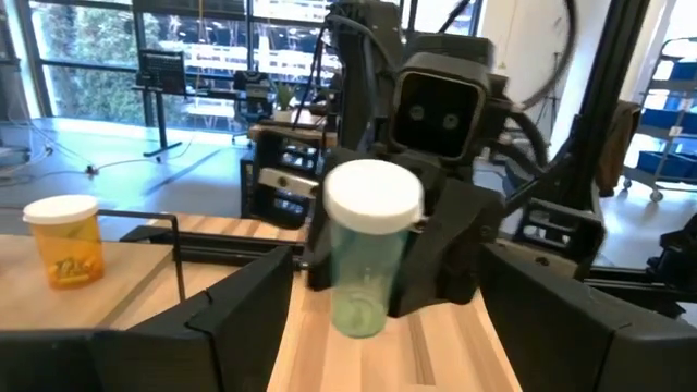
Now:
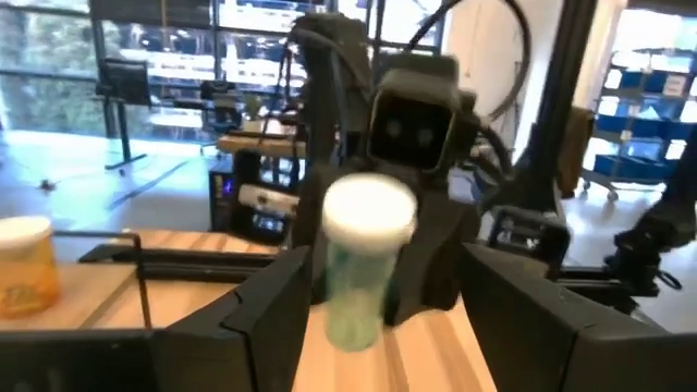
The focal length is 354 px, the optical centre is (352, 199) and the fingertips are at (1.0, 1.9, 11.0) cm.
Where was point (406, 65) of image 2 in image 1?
[435, 47]
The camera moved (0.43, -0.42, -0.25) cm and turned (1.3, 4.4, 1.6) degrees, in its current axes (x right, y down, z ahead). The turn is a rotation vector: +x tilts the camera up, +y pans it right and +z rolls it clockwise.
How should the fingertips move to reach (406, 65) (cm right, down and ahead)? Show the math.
Same point in image 1: (435, 47)
Lens distortion: small
With the camera's turn undone = (435, 47) rotated by (-1.3, -4.4, -1.6) degrees = (402, 57)
Disparity in y = 57 − 65 = -8 px, too small to triangulate
Depth by eye ≈ 22.7 cm
Right of the camera = (x − centre x) × depth / focal length = (406 − 352) × 22.7 / 354 = 3.5 cm
Down from the camera = (y − centre y) × depth / focal length = (65 − 199) × 22.7 / 354 = -8.6 cm
Offset = (right, down, depth) − fingertips = (3.5, -8.6, 22.7) − (1.0, 1.9, 11.0) = (2.5, -10.5, 11.7) cm
Between the fingers? no
